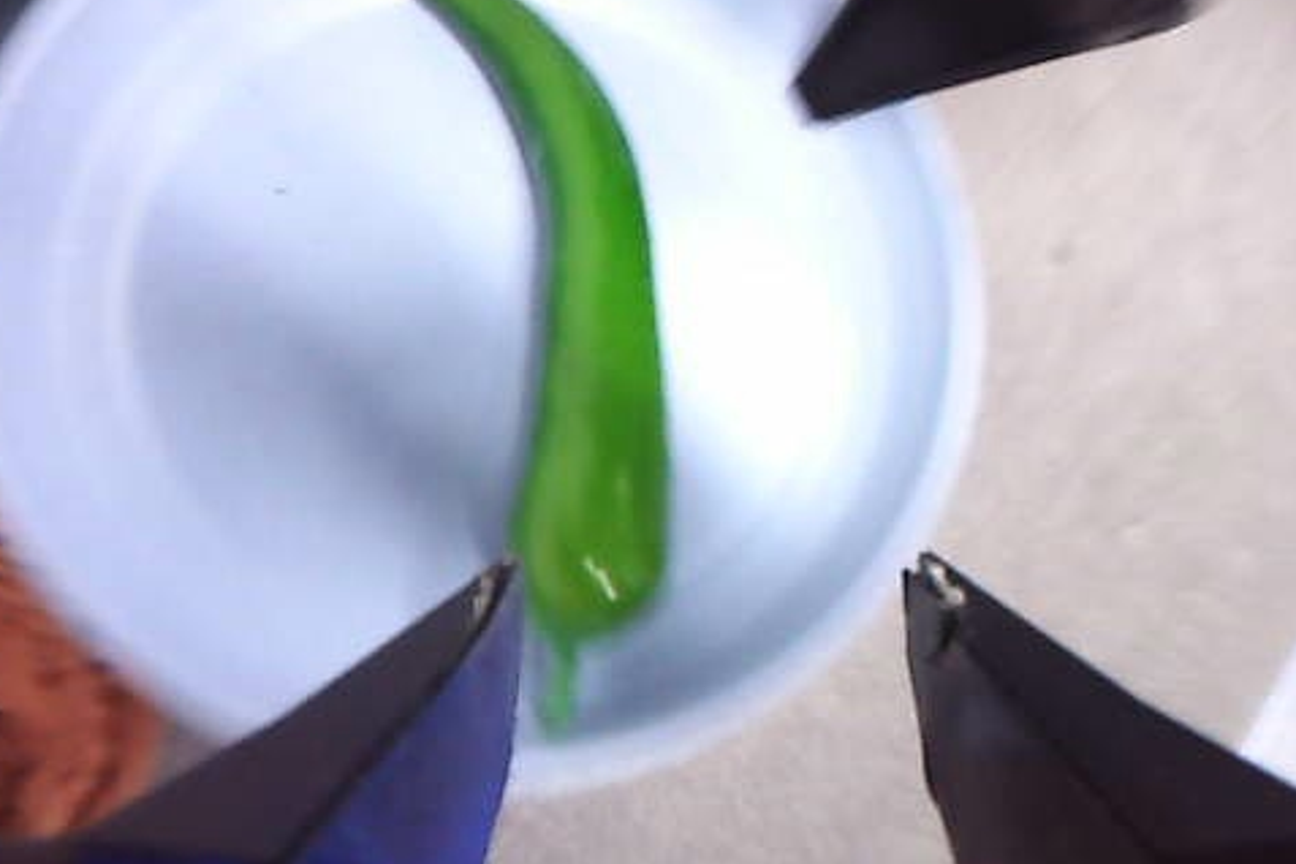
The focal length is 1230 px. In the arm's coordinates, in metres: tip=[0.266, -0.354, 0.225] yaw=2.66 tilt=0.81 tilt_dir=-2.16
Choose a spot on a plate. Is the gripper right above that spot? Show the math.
Plate: at (240, 324)
Going straight down, the gripper lands at: (632, 798)
Offset right in the picture ≈ -0.093 m
Offset up in the picture ≈ 0.092 m
Picture right, in the arm's axes = (cos(yaw), sin(yaw)) = (cos(2.66), sin(2.66)) = (-0.886, 0.463)
Picture up, in the arm's axes = (-sin(yaw), cos(yaw)) = (-0.463, -0.886)
Move = offset right × picture right + offset up × picture up = -0.093 × (-0.886, 0.463) + 0.092 × (-0.463, -0.886) = (0.040, -0.125) m
Target = tip + move = (0.266, -0.354) + (0.040, -0.125) = (0.306, -0.479) m
Length of the move = √(0.040² + (-0.125)²) = 0.131 m
Lined up (within 0.02 m)? 0.131 ≥ 0.02, so no
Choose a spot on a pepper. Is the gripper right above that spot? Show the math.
Pepper: at (590, 324)
Going straight down, the gripper lands at: (632, 798)
Offset right in the picture ≈ -0.016 m
Offset up in the picture ≈ 0.086 m
Picture right, in the arm's axes = (cos(yaw), sin(yaw)) = (cos(2.66), sin(2.66)) = (-0.886, 0.463)
Picture up, in the arm's axes = (-sin(yaw), cos(yaw)) = (-0.463, -0.886)
Move = offset right × picture right + offset up × picture up = -0.016 × (-0.886, 0.463) + 0.086 × (-0.463, -0.886) = (-0.026, -0.084) m
Target = tip + move = (0.266, -0.354) + (-0.026, -0.084) = (0.240, -0.438) m
Length of the move = √((-0.026)² + (-0.084)²) = 0.088 m
Lined up (within 0.02 m)? 0.088 ≥ 0.02, so no
